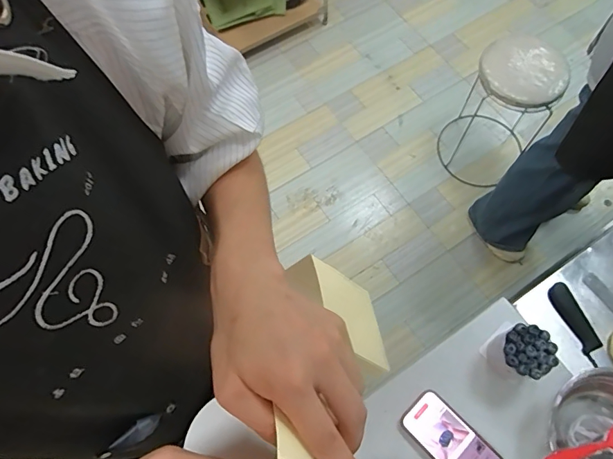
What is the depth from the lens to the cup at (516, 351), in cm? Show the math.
Edges: (482, 350), (557, 350)
Physical size across the view ≈ 11.4 cm
Size in the image = 557 - 482 = 75 px
Focal length ≈ 420 px
Depth = focal length * physical size / size in the image = 420 * 11.4 / 75 = 63.8 cm
